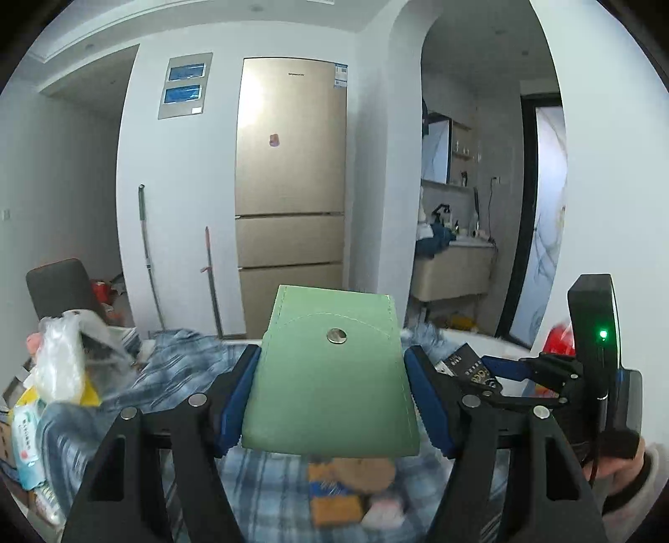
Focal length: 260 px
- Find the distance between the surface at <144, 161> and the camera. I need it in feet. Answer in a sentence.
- The depth is 4.0 feet.
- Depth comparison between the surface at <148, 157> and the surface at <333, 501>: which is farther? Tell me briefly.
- The surface at <148, 157>, I'd say.
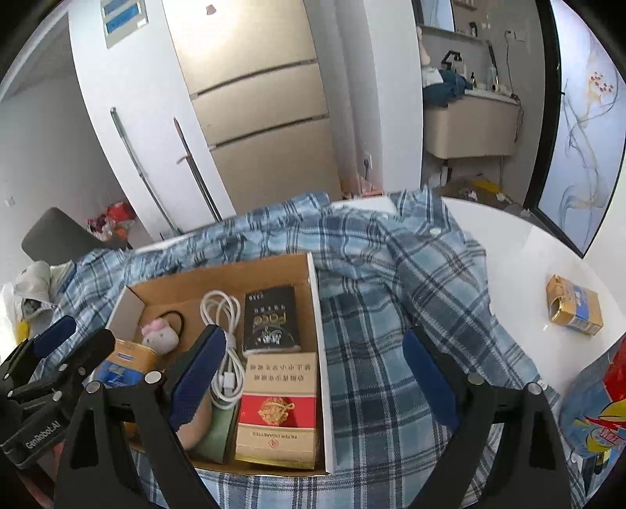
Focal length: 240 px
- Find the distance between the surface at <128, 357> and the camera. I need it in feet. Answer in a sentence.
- The depth is 0.5 feet.
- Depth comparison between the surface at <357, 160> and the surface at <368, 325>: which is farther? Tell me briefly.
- The surface at <357, 160>, I'd say.
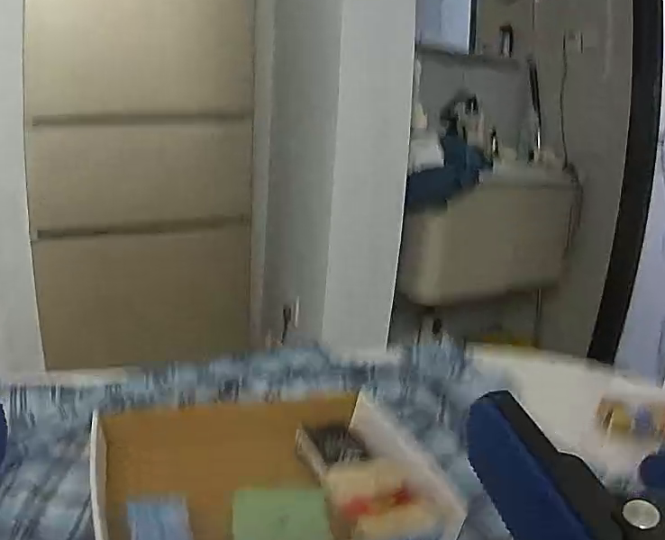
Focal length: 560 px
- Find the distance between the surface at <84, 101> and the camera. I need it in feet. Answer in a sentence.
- The depth is 3.4 feet.
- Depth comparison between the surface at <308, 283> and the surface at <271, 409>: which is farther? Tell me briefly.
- The surface at <308, 283>, I'd say.
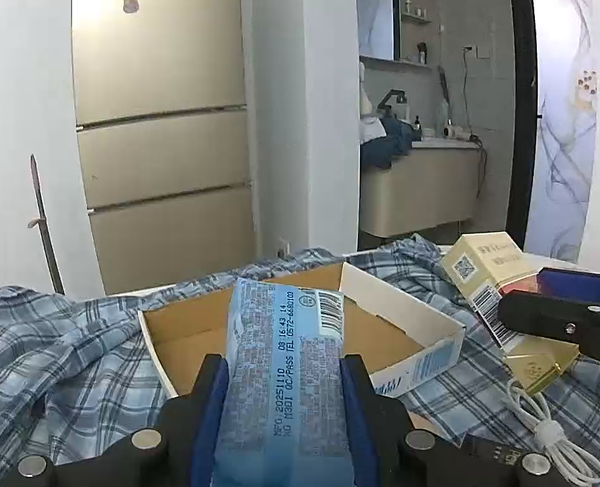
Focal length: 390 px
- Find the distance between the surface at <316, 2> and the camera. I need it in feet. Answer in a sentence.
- The depth is 4.1 feet.
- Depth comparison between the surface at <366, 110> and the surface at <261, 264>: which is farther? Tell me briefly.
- The surface at <366, 110>, I'd say.
